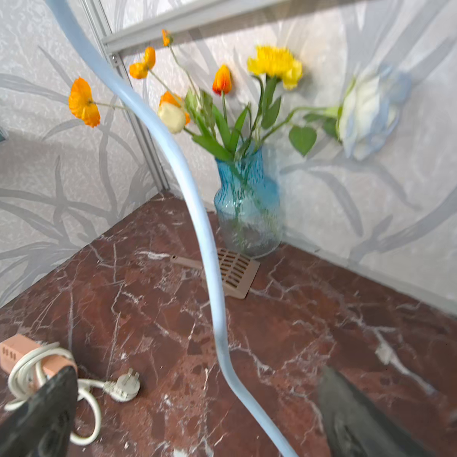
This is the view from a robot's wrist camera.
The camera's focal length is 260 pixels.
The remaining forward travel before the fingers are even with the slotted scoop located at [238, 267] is 349 millimeters.
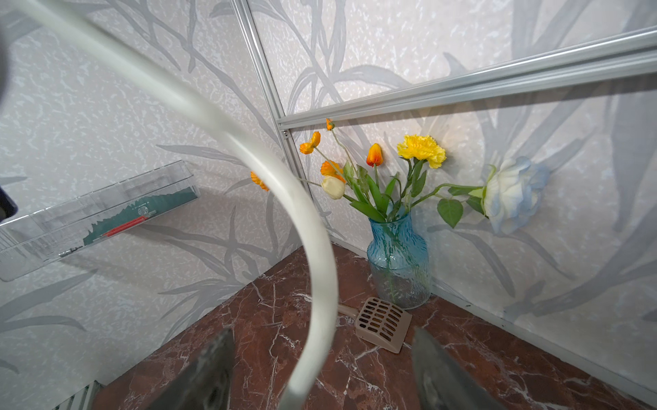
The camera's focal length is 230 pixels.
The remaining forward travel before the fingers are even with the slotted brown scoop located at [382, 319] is 259 millimeters.
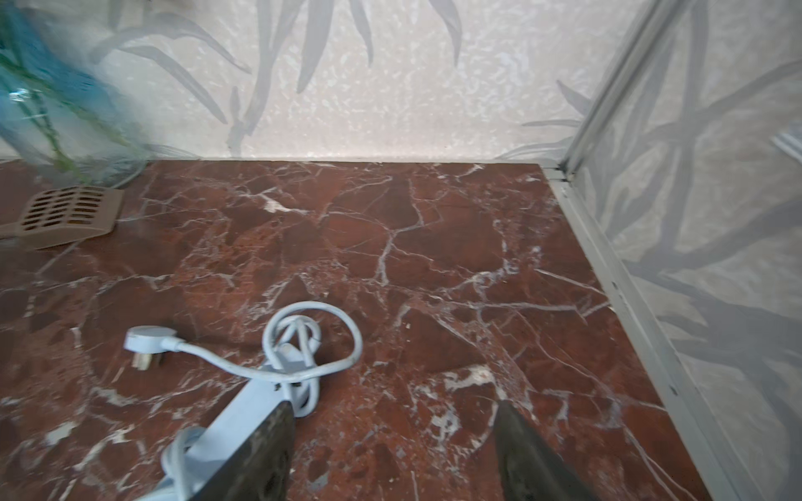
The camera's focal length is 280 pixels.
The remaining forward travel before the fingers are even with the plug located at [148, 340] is 143 millimeters.
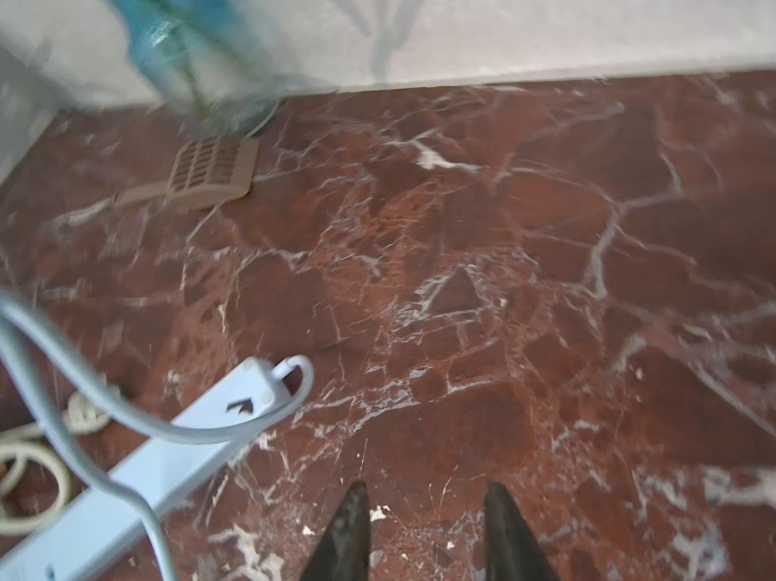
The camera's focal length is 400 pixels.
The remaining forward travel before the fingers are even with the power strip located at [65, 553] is 107 millimeters.
